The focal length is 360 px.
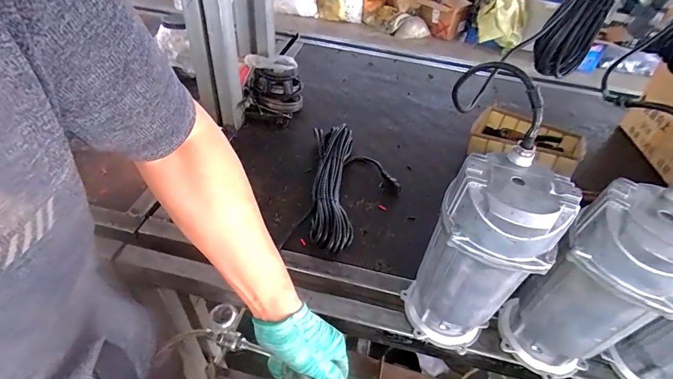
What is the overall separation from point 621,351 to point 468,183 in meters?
0.433

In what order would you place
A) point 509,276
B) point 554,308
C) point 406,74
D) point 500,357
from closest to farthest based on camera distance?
point 509,276 < point 554,308 < point 500,357 < point 406,74

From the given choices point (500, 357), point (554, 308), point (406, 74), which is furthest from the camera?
point (406, 74)

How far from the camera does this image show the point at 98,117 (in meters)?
0.275

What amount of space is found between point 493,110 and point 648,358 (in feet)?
2.118

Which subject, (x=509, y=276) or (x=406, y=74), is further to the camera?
(x=406, y=74)

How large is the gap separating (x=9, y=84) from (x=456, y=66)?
4.354ft

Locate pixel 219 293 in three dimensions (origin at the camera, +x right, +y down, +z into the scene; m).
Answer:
(-0.199, 0.177, 0.607)

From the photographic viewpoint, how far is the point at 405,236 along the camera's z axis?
70.6 cm

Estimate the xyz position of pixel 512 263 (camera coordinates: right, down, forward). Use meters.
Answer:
(0.191, 0.080, 0.388)

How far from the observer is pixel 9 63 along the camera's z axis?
0.615ft

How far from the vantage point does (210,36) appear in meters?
0.772

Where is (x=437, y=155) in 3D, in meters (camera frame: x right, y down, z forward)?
(0.248, -0.083, 0.878)

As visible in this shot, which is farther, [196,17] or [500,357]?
[196,17]

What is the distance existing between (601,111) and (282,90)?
99.0 centimetres

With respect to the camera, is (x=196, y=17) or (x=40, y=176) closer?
(x=40, y=176)

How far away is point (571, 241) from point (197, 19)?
0.787 meters

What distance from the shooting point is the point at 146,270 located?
615 millimetres

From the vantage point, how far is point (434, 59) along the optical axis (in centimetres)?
136.4

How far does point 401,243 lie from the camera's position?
2.268ft

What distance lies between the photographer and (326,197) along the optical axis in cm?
69.9

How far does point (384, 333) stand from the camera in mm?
574

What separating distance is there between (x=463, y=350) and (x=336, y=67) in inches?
37.87
